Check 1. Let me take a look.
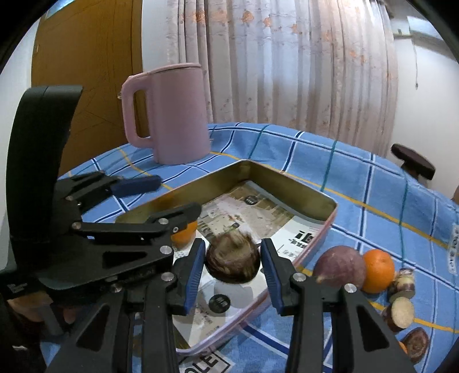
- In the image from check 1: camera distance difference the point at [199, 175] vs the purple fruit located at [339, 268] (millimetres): 207
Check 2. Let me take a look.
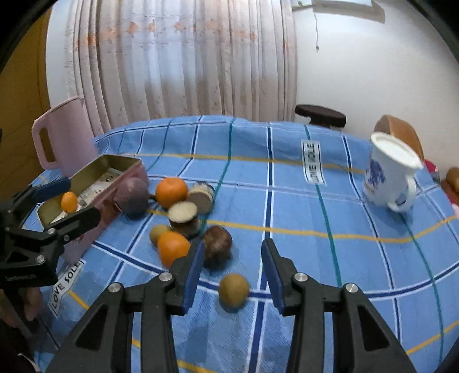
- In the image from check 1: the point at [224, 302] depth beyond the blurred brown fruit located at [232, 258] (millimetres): 29
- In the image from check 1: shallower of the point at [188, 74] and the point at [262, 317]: point at [262, 317]
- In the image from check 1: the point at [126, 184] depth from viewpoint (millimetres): 146
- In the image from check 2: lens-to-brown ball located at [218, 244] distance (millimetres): 157
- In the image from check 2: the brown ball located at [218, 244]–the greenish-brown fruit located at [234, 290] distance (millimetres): 46
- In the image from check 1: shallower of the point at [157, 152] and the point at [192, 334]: point at [192, 334]
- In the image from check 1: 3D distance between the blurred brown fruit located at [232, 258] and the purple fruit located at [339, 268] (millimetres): 80
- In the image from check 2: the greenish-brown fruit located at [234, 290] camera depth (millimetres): 126
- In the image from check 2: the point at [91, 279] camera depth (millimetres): 139
